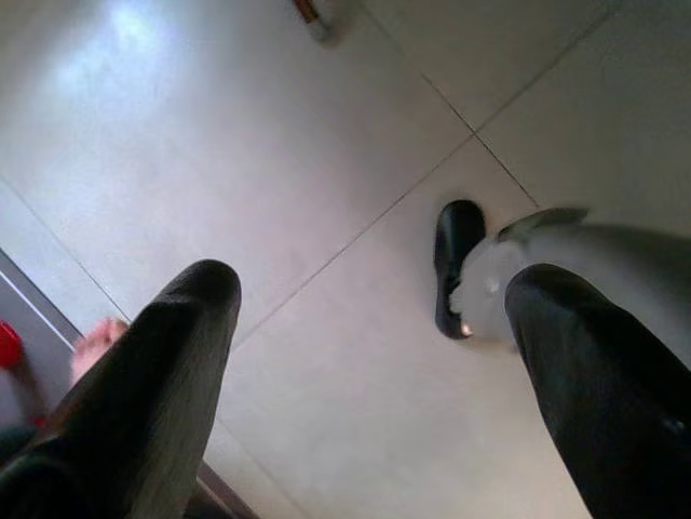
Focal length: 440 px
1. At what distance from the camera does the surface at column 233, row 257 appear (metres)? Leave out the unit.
0.64
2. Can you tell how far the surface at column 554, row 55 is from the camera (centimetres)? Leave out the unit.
56
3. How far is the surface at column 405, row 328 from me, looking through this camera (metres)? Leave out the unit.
0.62
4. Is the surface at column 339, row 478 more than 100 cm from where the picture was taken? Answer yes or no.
No.
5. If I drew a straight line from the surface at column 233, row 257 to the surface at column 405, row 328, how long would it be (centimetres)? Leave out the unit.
27
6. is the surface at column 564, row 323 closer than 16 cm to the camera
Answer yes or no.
Yes.
